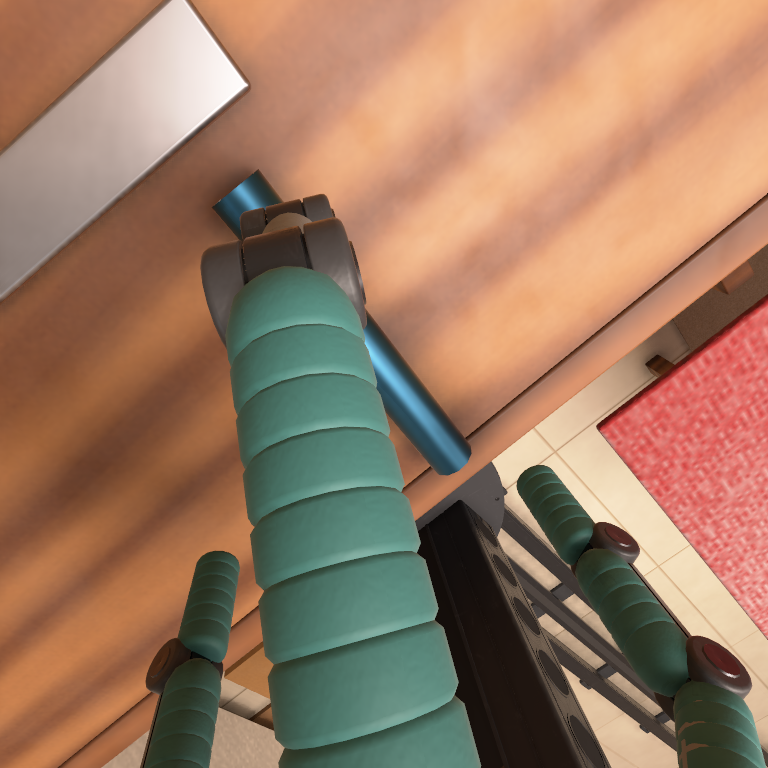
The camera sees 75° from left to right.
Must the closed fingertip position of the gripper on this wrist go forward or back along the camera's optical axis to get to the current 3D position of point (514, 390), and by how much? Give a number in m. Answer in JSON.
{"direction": "forward", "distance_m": 0.051}

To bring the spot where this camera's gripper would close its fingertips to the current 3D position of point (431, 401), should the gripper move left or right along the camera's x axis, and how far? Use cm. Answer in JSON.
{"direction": "right", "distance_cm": 2.9}

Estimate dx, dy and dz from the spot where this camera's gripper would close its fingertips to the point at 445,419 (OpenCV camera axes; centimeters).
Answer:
(3.5, -0.6, 3.5)

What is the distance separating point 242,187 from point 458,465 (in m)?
0.137

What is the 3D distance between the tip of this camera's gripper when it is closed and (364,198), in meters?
0.088

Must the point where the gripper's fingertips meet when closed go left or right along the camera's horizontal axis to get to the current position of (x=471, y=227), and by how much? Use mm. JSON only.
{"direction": "right", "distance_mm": 42}

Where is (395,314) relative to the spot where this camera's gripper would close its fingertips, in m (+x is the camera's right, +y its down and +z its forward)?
(0.014, -0.049, 0.026)

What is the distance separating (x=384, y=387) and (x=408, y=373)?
1.2cm

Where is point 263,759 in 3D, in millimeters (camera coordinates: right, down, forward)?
(-325, 1013, 1345)

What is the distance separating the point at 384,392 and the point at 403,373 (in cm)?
1.0

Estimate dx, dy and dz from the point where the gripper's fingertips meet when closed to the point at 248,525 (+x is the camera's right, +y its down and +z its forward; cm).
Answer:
(-5.5, 4.6, 6.2)

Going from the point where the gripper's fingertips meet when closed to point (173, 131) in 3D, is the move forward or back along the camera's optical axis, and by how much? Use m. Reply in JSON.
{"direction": "back", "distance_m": 0.021}

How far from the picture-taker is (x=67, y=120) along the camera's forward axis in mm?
148

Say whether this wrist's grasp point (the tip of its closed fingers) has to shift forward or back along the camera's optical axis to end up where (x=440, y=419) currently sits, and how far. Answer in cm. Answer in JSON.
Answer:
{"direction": "forward", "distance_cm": 3.2}

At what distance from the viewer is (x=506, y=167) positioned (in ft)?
0.596

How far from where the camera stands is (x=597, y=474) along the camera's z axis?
1266 mm

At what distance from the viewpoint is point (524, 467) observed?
3.994 ft

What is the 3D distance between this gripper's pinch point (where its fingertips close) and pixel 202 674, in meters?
0.082

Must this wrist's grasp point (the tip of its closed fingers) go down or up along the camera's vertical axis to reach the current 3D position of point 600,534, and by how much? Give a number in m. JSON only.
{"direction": "down", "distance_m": 0.026}

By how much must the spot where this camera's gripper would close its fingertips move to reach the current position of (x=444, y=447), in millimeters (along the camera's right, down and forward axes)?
(35, 6, 35)
